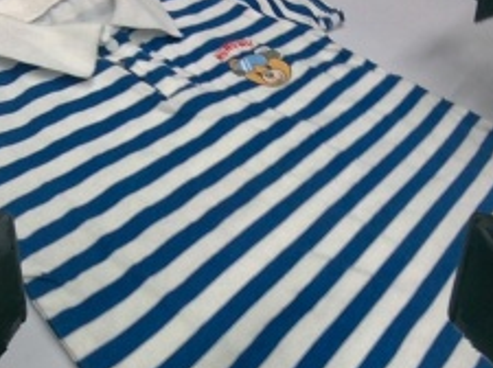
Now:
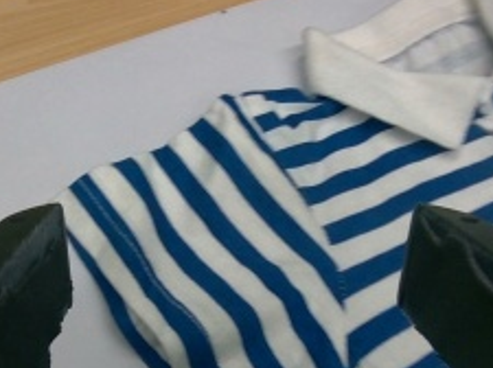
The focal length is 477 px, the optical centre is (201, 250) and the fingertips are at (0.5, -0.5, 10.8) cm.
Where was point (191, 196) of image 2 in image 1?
out of view
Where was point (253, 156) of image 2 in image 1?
out of view
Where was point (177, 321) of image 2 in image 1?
out of view
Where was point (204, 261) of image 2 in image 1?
out of view
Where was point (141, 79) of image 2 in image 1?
out of view
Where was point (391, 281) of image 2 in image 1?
[27, 176]
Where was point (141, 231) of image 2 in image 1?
out of view
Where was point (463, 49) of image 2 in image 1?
[95, 7]
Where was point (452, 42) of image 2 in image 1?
[86, 3]
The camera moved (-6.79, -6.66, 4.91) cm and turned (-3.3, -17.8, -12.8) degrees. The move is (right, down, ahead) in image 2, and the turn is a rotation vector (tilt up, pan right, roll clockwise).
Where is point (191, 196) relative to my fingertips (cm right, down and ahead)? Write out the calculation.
Match in image 1: out of view, so can't triangulate
Depth ≈ 18.9 cm
Right of the camera = (x − centre x) × depth ÷ focal length = (191 − 201) × 18.9 ÷ 477 = -0.4 cm
Down from the camera = (y − centre y) × depth ÷ focal length = (196 − 250) × 18.9 ÷ 477 = -2.1 cm
Offset = (right, down, depth) − fingertips = (-0.4, -2.1, 18.9) − (0.5, -0.5, 10.8) = (-0.9, -1.6, 8.1) cm
Between the fingers? no
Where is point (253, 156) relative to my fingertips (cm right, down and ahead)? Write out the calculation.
Match in image 1: out of view, so can't triangulate
Depth ≈ 19.8 cm
Right of the camera = (x − centre x) × depth ÷ focal length = (253 − 201) × 19.8 ÷ 477 = 2.2 cm
Down from the camera = (y − centre y) × depth ÷ focal length = (156 − 250) × 19.8 ÷ 477 = -3.9 cm
Offset = (right, down, depth) − fingertips = (2.2, -3.9, 19.8) − (0.5, -0.5, 10.8) = (1.7, -3.4, 9.0) cm
Between the fingers? no
